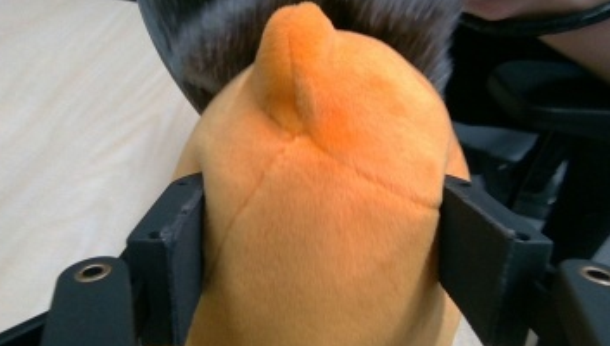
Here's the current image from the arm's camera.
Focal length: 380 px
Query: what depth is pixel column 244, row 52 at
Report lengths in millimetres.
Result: 131
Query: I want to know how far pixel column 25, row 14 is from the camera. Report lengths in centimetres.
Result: 37.8
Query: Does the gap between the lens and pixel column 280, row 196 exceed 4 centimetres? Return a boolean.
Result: True
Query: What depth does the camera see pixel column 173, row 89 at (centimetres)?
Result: 32.4
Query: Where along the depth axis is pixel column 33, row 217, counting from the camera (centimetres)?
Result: 20.5
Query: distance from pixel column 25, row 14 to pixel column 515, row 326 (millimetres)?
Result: 495
